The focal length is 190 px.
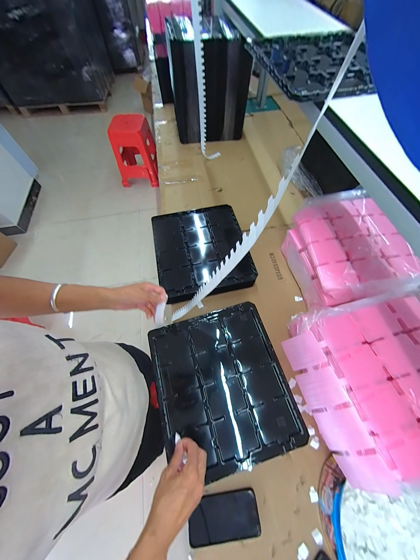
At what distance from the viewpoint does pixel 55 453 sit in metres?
0.204

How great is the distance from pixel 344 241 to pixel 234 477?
28.67 inches

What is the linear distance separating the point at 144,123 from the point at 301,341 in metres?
2.071

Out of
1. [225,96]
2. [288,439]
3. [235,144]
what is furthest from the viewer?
[235,144]

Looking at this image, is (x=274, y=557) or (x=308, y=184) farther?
(x=308, y=184)

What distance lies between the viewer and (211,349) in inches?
21.93

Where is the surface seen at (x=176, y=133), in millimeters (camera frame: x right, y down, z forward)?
(-208, -903, 1180)

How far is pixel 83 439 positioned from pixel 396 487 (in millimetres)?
554

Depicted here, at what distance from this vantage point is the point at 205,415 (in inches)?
19.08

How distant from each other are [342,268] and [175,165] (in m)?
0.995

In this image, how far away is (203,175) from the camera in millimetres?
1016

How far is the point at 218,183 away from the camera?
993mm

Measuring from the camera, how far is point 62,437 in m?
0.213

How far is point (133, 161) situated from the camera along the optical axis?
221.2 centimetres

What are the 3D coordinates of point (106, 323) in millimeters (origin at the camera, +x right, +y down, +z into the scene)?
(-706, 298, 1310)

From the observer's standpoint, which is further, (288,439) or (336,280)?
(336,280)

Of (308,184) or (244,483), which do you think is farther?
(308,184)

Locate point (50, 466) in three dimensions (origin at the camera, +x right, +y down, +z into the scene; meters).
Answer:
(-0.165, 0.193, 0.198)

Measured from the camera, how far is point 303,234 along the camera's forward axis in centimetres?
62.8

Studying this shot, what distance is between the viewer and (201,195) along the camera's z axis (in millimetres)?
980

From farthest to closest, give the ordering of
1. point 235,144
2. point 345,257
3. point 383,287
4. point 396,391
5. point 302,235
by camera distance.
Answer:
point 235,144, point 302,235, point 345,257, point 383,287, point 396,391

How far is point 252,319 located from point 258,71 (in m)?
1.645

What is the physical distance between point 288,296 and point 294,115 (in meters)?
1.226
